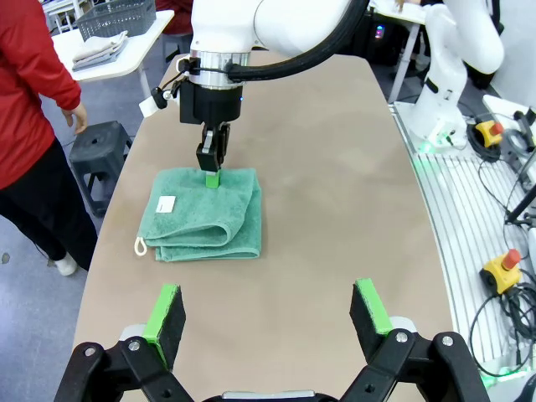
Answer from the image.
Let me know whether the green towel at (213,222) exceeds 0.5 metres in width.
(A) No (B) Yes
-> (A)
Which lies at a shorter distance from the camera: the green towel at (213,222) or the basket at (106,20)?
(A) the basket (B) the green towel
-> (B)
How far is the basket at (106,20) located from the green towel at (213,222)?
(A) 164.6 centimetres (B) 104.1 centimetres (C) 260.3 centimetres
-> (B)
